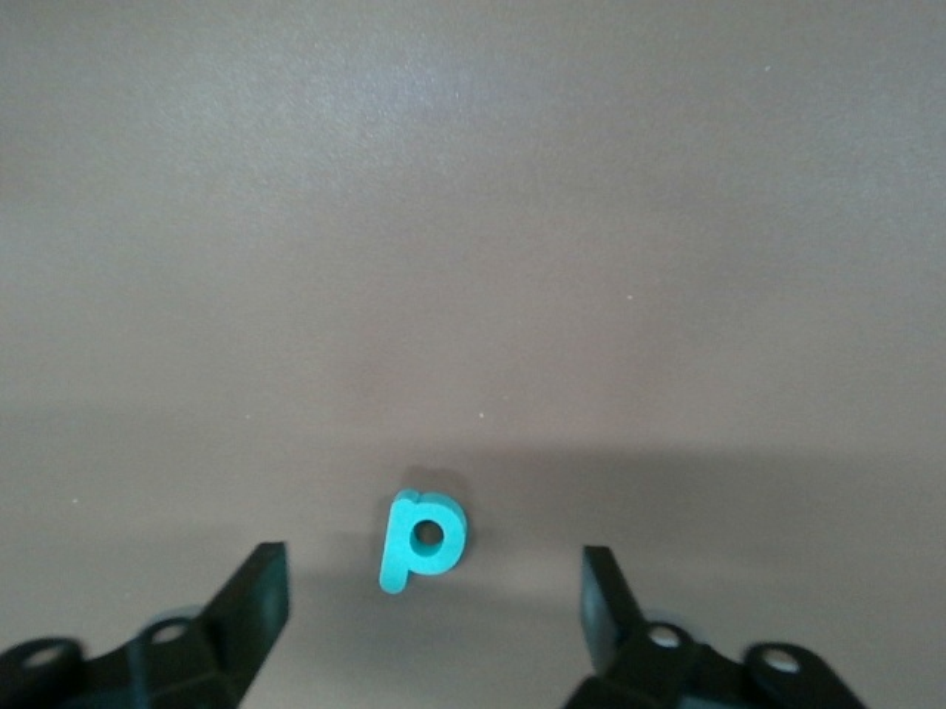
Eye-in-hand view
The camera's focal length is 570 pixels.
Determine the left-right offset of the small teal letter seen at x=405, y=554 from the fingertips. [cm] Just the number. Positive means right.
-1.1

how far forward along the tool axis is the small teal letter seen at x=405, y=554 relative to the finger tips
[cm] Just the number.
1.4

